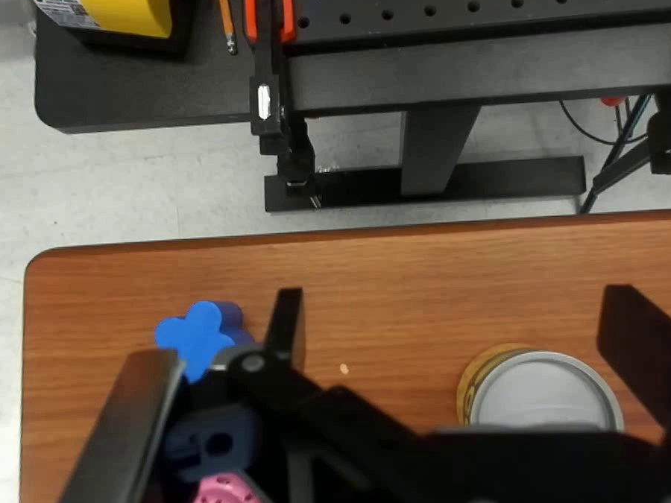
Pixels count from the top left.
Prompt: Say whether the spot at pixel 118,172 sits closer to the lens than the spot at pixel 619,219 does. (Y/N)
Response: N.

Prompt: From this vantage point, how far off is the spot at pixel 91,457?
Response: About 3.5 in.

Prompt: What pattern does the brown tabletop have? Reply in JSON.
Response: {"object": "brown tabletop", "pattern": "wood grain"}

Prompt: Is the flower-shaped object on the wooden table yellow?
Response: No, the flower-shaped object on the wooden table is blue.

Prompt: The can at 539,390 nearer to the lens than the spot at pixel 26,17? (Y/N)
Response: Y.

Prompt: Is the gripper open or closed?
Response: It's open.

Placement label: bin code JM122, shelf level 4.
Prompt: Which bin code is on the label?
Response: Bin code JM122

